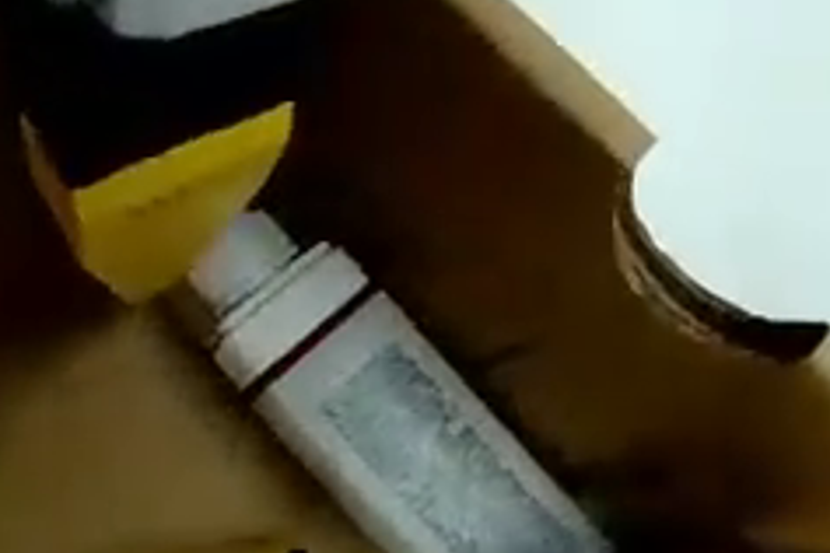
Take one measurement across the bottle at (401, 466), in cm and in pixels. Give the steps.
Real size ≈ 2.8 cm
Edges: (350, 513), (475, 400)
Size in the image = √((475 - 350)² + (513 - 400)²) = 169 px
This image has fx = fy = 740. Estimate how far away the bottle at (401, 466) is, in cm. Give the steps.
Distance = focal length × real size / size in the image = 740 × 2.8 / 169 = 12.3 cm
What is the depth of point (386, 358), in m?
0.117
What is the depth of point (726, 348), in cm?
7.9
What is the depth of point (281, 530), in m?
0.128
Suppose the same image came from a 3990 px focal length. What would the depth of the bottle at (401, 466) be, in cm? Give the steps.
Distance = focal length × real size / size in the image = 3990 × 2.8 / 169 = 66.1 cm
